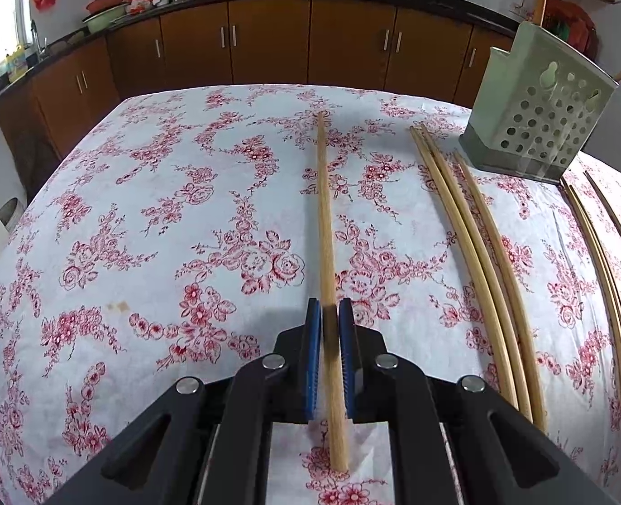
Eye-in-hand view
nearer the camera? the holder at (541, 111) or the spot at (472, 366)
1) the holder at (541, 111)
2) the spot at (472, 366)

2

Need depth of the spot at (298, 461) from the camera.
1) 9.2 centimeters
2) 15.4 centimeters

1

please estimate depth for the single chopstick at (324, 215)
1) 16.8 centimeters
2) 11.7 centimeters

1

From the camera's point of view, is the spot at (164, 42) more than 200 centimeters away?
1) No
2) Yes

1

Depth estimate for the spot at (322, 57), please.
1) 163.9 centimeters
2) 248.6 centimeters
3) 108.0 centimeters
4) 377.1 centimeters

3

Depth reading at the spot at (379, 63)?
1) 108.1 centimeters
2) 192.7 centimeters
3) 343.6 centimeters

1

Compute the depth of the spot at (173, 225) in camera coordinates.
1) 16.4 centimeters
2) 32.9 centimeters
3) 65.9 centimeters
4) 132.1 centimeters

1

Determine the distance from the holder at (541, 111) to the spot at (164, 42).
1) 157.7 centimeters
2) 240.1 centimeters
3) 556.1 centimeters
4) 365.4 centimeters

1

